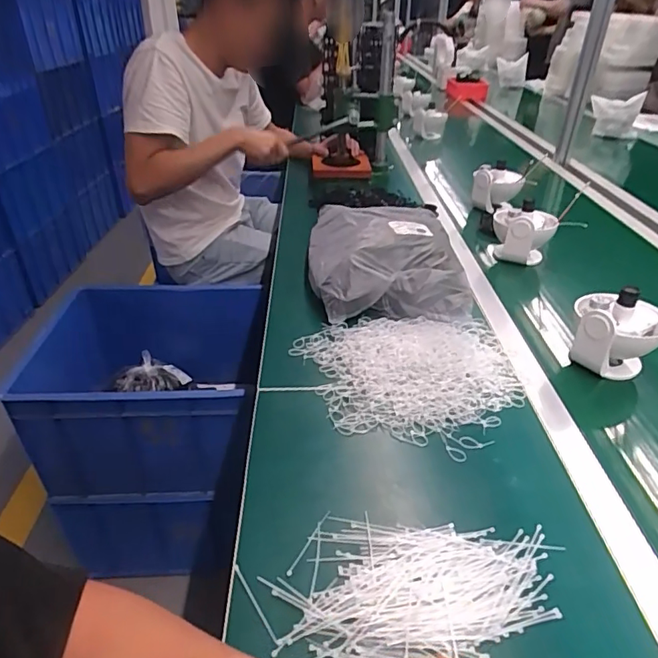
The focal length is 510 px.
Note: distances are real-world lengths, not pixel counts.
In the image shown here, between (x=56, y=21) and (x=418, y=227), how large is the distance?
5.143 ft

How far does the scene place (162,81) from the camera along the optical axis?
1.059 meters

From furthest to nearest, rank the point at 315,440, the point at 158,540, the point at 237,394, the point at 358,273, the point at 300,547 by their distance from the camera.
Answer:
the point at 158,540
the point at 237,394
the point at 358,273
the point at 315,440
the point at 300,547

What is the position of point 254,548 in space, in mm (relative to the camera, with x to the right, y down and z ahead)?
(-68, 201, 459)

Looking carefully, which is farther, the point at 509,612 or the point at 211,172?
the point at 211,172

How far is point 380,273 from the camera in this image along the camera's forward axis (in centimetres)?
79.6

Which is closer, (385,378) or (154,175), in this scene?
(385,378)

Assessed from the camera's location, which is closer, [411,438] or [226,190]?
[411,438]

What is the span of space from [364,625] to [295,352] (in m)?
0.393

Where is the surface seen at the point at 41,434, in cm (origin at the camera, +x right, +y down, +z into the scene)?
(-52.4, 19.4, 93.2)

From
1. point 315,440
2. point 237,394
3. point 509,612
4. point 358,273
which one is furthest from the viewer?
point 237,394

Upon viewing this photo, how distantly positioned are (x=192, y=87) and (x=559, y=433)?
0.936m

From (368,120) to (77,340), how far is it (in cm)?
88.0

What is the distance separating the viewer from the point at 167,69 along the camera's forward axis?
40.36 inches

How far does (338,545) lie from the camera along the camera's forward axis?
0.466m

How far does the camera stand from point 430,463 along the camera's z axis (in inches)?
21.70

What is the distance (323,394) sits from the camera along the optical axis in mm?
648

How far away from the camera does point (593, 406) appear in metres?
0.681

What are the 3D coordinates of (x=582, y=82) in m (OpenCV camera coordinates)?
(0.750, -0.727, 1.528)

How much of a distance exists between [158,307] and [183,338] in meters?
0.095

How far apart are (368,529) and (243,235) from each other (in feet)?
3.373

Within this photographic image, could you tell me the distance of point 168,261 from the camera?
134.1cm

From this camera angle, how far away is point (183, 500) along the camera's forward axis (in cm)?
105.3
